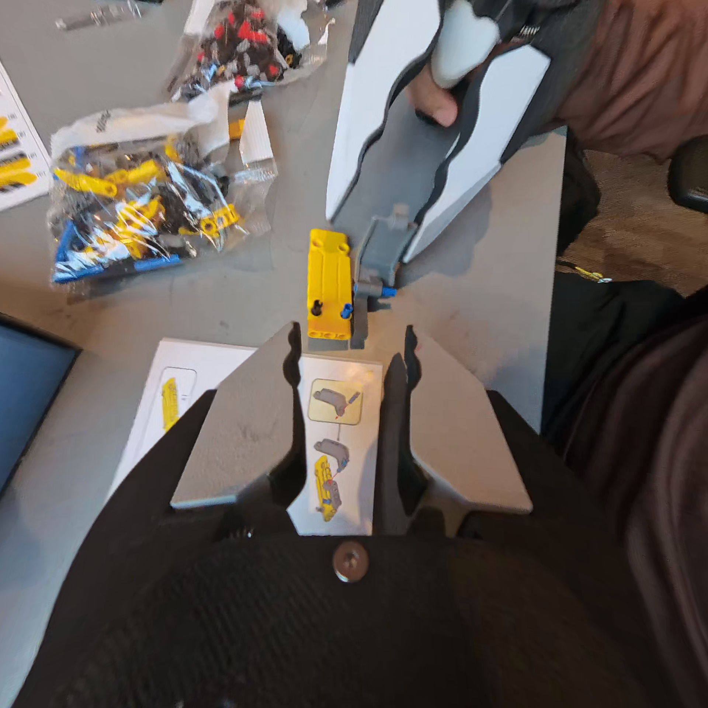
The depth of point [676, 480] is 176 mm.
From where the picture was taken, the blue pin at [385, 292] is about 174 mm away.
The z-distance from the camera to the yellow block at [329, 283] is 169 mm.
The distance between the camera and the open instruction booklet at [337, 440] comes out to 159 mm.
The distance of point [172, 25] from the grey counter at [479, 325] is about 341 mm.
